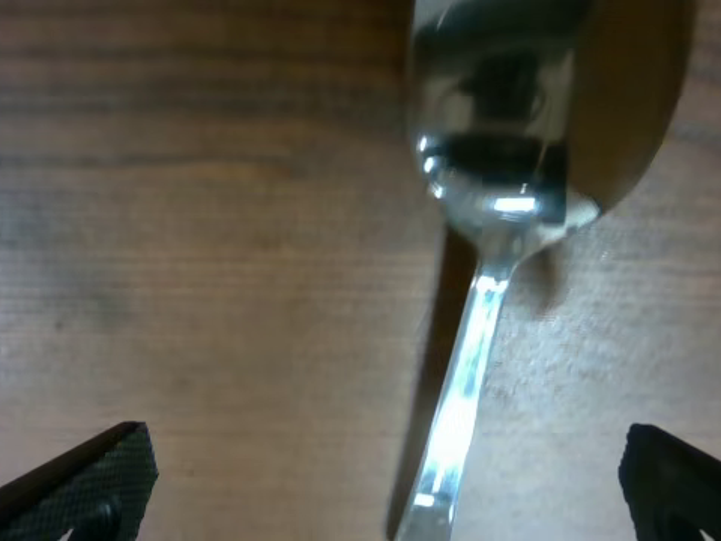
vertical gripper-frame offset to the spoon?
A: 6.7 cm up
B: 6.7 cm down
A
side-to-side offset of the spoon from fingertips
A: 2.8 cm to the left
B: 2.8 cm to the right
B
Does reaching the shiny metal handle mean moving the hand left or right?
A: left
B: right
B
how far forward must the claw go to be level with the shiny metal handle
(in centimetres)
3.0 cm.
